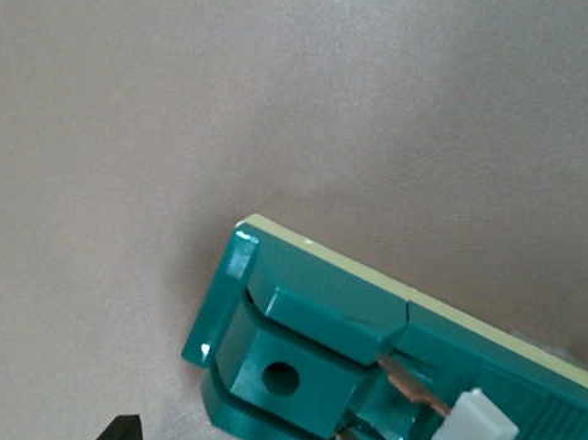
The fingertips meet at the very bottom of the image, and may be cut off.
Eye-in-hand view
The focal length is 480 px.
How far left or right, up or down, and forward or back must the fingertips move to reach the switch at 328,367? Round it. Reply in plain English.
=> Shift 1 cm right, 4 cm up and 5 cm back.
